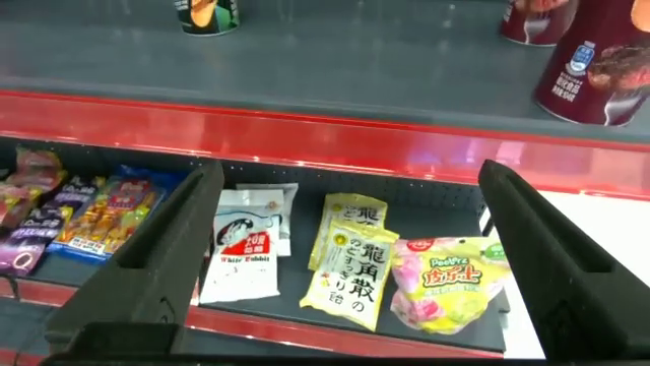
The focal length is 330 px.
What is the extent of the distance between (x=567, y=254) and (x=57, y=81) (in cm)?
36.4

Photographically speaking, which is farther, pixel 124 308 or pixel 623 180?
pixel 623 180

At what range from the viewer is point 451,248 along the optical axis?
17.76 inches

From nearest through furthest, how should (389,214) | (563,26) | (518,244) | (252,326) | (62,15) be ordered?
(518,244), (563,26), (62,15), (252,326), (389,214)

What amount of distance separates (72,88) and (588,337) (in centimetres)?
35.0

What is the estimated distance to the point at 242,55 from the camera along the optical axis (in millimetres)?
327

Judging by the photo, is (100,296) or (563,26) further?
(563,26)

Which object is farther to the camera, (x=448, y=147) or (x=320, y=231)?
(x=320, y=231)

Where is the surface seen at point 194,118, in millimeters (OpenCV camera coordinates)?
(-100, -51, 255)

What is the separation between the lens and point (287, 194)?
2.336ft

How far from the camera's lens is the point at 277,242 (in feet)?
2.090

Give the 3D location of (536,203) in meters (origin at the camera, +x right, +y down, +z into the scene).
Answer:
(0.061, 0.005, 0.098)

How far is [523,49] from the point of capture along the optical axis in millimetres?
332

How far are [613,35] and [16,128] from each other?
446 mm

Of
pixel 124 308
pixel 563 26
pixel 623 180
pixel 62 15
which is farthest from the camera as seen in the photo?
pixel 62 15

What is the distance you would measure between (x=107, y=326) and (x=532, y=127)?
262 millimetres

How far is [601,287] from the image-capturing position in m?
0.072

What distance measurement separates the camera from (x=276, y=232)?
0.645 m

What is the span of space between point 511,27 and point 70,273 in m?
0.800

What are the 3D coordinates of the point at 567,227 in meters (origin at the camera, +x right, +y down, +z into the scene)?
(0.063, 0.011, 0.088)

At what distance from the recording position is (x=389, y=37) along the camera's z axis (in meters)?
0.361

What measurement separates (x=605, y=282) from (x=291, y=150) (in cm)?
20.5

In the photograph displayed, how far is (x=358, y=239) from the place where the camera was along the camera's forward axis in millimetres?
653
